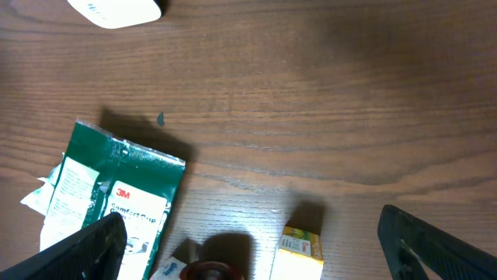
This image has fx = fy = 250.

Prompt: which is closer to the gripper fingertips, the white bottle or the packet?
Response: packet

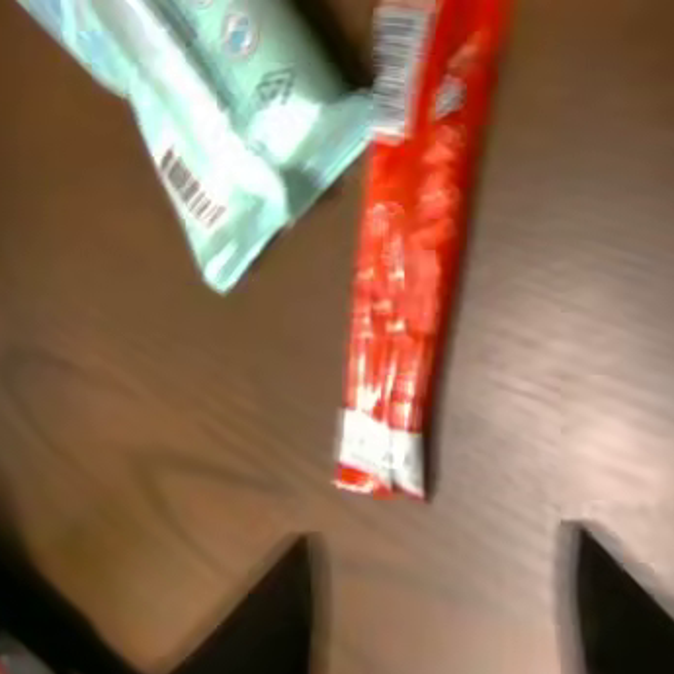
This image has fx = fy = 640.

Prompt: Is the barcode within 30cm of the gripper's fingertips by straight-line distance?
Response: Yes

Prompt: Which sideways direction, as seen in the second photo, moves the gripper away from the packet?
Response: right

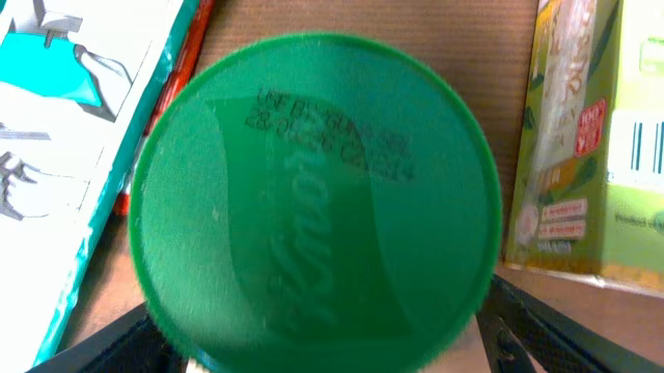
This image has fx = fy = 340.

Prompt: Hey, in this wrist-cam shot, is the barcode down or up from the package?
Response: up

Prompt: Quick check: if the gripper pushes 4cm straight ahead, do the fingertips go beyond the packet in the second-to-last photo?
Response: No

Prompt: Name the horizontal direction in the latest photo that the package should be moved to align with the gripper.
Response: left

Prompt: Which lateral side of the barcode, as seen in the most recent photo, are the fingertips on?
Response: left

